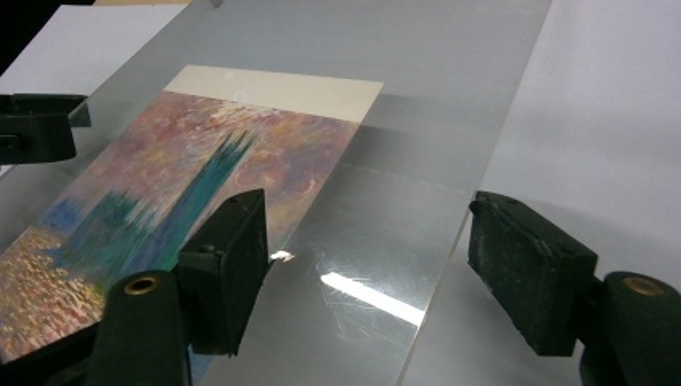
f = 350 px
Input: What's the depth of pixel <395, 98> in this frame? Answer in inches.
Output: around 6.4 in
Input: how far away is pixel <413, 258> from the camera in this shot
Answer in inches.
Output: around 4.5 in
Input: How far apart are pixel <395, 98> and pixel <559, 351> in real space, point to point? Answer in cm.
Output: around 12.2 cm
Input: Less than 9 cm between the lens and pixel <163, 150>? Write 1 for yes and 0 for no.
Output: 0
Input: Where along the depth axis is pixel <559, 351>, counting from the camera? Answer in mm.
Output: around 70 mm
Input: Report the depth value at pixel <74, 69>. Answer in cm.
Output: around 33.5 cm
